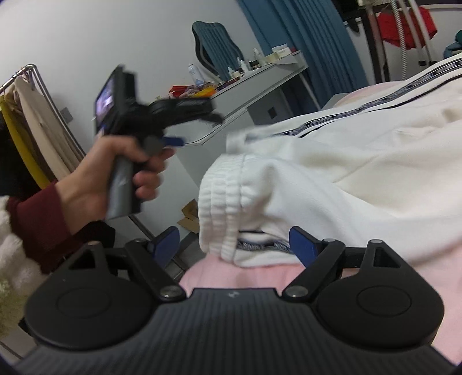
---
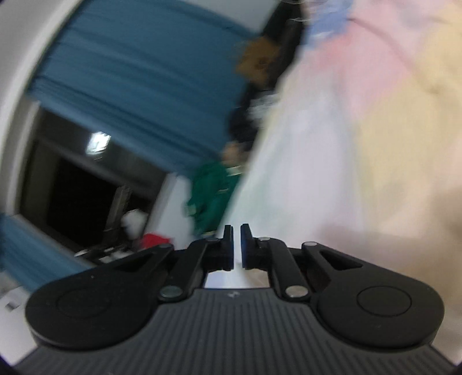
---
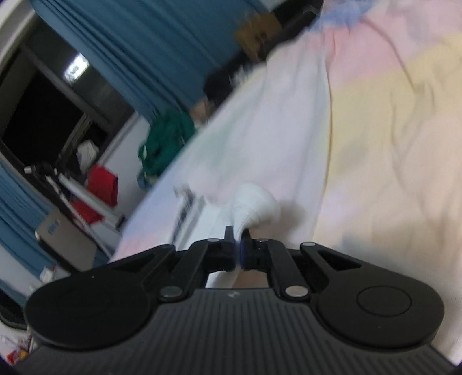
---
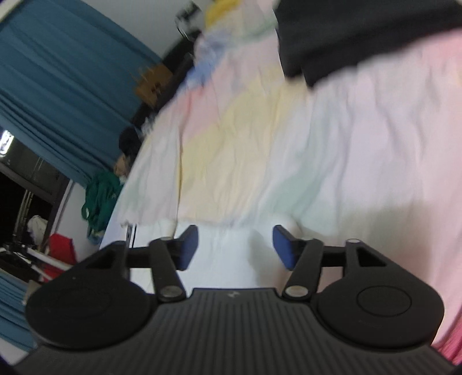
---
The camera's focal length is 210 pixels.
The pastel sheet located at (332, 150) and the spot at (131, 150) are 1.37 m apart.
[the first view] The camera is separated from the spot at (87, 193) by 0.21 m.
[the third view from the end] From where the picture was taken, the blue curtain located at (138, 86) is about 1.42 m away.
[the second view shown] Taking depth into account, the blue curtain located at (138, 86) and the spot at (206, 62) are 0.57 m apart.
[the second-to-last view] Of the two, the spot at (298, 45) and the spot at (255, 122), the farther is the spot at (298, 45).
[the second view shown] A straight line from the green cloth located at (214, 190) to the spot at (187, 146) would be 0.51 m long.
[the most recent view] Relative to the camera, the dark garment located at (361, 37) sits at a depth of 0.20 m.
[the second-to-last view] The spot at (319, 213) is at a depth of 0.17 m.
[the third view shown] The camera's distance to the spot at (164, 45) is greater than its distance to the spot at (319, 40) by 0.93 m.
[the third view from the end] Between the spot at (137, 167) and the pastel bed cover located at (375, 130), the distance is 1.85 m.
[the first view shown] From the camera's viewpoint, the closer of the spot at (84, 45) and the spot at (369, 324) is the spot at (369, 324).
